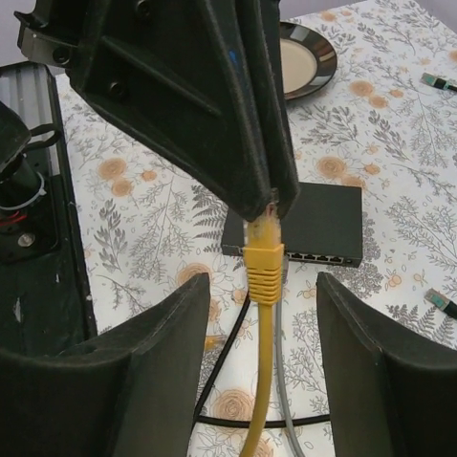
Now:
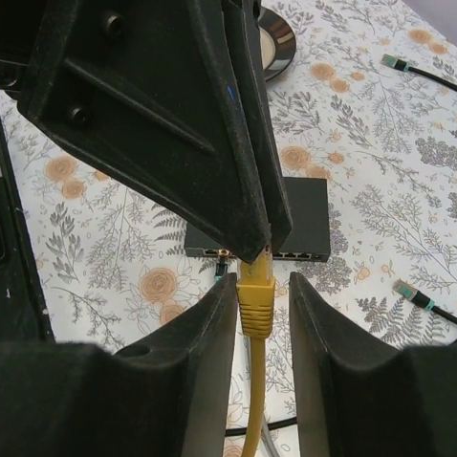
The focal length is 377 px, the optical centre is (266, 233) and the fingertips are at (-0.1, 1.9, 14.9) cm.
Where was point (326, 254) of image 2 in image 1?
[358, 259]
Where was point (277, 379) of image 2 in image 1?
[304, 377]
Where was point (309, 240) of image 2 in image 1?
[341, 244]
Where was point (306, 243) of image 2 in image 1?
[338, 247]
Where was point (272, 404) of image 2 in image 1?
[297, 401]
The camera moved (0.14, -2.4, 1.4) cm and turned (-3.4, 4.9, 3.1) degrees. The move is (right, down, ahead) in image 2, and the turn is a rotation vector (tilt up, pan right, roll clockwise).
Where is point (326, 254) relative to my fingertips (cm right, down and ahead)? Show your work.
In image 1: (358, 259)
Lens distortion: small
Corrected for the turn = (358, 259) rotated by (3.4, -4.9, -3.1) degrees = (325, 232)
Parallax in y = 232 - 254 = -22 px
Pixels from centre = 232 - 233 = -1 px
Depth = (focal length * move down - pixels from centre * move ahead) / parallax = (377 * (-2.4) - (-1) * 1.4) / (-22) = (-904.8 - (-1.4)) / (-22) = -903.4 / (-22) = 41.1 cm
Right of the camera = (x - centre x) * depth / focal length = (326 - 266) * 41.1 / 377 = 6.5 cm
Down from the camera = (y - centre y) * depth / focal length = (254 - 233) * 41.1 / 377 = 2.3 cm
Offset = (right, down, depth) - fingertips = (6.5, 2.3, 41.1) - (-0.1, 1.9, 14.9) = (6.6, 0.4, 26.2) cm
Would the fingertips close on that exact spot? no
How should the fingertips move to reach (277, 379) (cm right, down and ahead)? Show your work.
In image 1: (304, 377)
Lens distortion: small
Corrected for the turn = (304, 377) rotated by (3.4, -4.9, -3.1) degrees = (278, 350)
Parallax in y = 350 - 379 = -29 px
Pixels from centre = 350 - 233 = 117 px
Depth = (focal length * move down - pixels from centre * move ahead) / parallax = (377 * (-2.4) - 117 * 1.4) / (-29) = (-904.8 - 163.8) / (-29) = -1068.6 / (-29) = 36.8 cm
Right of the camera = (x - centre x) * depth / focal length = (277 - 266) * 36.8 / 377 = 1.1 cm
Down from the camera = (y - centre y) * depth / focal length = (379 - 233) * 36.8 / 377 = 14.3 cm
Offset = (right, down, depth) - fingertips = (1.1, 14.3, 36.8) - (-0.1, 1.9, 14.9) = (1.2, 12.4, 21.9) cm
Would the fingertips close on that exact spot? no
